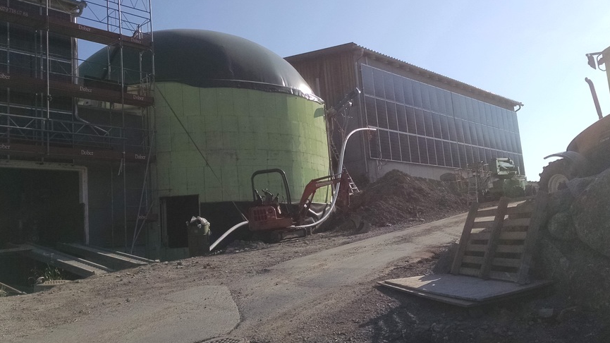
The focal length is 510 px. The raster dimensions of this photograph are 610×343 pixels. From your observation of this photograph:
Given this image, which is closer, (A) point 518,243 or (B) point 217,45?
(A) point 518,243

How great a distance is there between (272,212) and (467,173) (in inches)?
595

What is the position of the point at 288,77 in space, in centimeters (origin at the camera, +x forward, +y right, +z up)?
(2472, -79, 453)

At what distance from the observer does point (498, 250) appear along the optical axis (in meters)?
7.56

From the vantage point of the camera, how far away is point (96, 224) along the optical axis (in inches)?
779

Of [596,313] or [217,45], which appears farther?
[217,45]

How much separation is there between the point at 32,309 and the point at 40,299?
98cm

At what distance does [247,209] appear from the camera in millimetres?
21566

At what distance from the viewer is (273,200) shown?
19.7 metres

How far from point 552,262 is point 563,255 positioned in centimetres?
19

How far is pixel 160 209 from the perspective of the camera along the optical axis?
831 inches

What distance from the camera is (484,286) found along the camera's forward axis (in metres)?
7.03

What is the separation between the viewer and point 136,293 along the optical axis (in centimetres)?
1031

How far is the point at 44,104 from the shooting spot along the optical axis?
19.1 m

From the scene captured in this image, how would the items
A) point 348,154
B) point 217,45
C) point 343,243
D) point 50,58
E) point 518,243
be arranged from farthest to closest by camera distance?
point 348,154 → point 217,45 → point 50,58 → point 343,243 → point 518,243

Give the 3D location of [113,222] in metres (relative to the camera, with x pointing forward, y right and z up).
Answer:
(20.11, -7.55, -2.01)

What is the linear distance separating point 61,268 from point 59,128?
5.80 meters

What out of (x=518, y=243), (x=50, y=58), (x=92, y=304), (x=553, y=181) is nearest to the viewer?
(x=518, y=243)

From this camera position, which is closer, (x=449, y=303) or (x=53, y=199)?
(x=449, y=303)

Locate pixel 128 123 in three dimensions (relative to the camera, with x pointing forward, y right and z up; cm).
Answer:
(2141, -741, 204)

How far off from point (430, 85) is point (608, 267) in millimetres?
33059

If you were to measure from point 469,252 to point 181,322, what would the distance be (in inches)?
181

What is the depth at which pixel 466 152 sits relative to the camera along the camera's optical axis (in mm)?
40358
